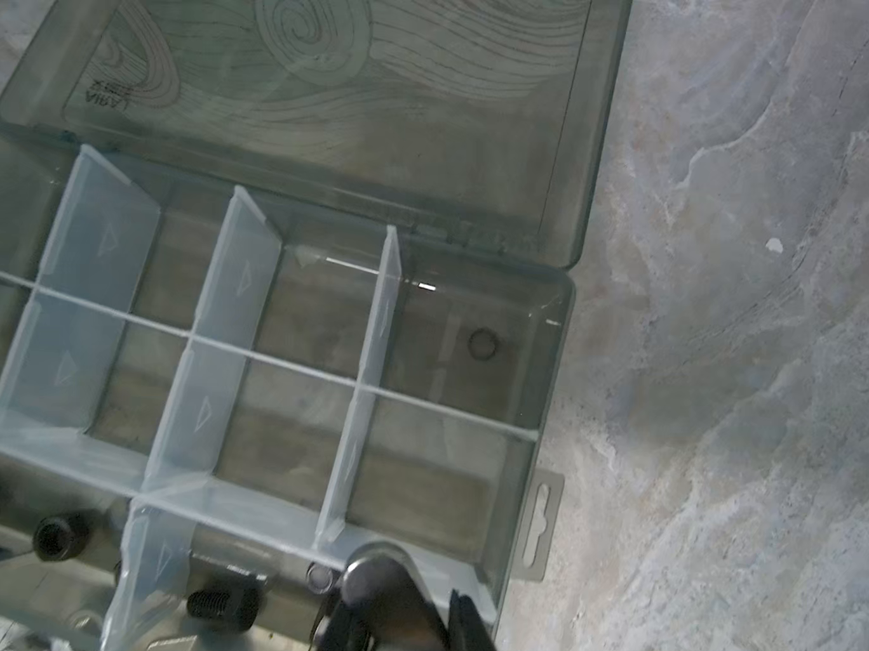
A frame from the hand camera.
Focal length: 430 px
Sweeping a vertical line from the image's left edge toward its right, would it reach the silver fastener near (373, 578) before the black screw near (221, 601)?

No

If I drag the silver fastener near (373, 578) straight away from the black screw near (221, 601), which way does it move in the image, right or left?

Right

